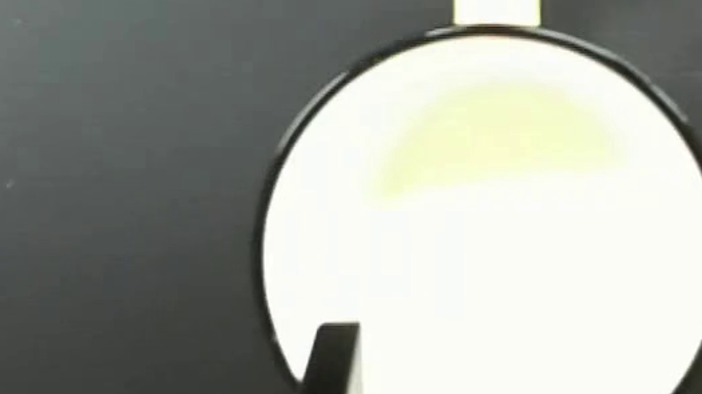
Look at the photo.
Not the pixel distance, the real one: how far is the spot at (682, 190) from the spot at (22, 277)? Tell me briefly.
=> Looks like 20.9 cm.
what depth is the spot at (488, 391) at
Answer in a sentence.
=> I'd say 18.5 cm.
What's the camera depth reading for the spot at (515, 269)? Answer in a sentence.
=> It's 18.5 cm away.
